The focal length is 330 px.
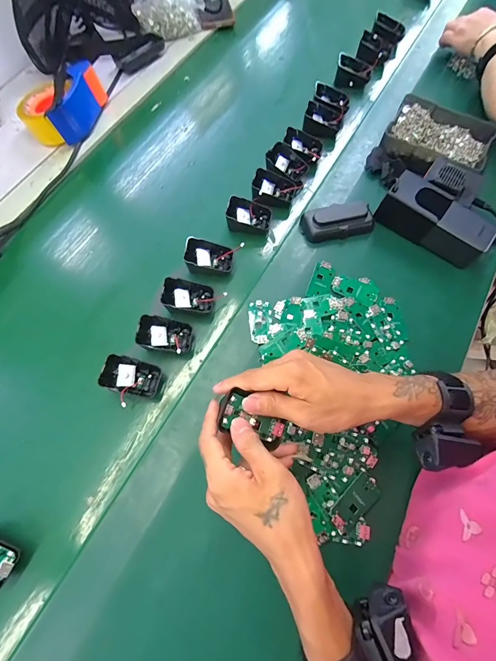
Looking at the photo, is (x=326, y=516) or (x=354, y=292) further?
(x=354, y=292)

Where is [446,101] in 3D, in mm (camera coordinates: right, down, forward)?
(388, -450, 644)

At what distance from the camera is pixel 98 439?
0.478 metres

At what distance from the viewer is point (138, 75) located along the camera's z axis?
0.663 meters

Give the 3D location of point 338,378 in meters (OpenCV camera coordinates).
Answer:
(0.083, 0.044, 0.300)

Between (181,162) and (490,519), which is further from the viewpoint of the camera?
(181,162)

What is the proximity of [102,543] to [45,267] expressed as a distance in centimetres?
40.5

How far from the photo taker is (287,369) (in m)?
0.293

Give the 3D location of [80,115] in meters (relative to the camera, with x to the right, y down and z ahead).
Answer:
(-0.305, -0.390, 0.598)

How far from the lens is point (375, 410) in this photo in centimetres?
29.9

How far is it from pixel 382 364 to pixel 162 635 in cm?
38.9

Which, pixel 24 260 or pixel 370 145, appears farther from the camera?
pixel 370 145

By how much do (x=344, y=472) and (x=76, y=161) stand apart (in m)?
0.651

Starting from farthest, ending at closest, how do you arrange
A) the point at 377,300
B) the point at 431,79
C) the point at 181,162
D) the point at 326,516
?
the point at 431,79 > the point at 181,162 > the point at 377,300 > the point at 326,516

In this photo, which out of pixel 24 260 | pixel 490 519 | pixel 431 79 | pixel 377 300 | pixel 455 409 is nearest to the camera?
pixel 490 519

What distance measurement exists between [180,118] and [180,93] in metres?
0.109

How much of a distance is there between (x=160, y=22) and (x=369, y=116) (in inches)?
19.18

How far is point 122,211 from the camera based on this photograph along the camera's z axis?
0.537 m

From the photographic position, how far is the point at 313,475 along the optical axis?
1.223ft

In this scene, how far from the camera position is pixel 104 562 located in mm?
363

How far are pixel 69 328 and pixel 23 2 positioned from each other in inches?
23.81

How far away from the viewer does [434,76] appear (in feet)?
2.262

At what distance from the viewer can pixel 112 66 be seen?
67.4 cm
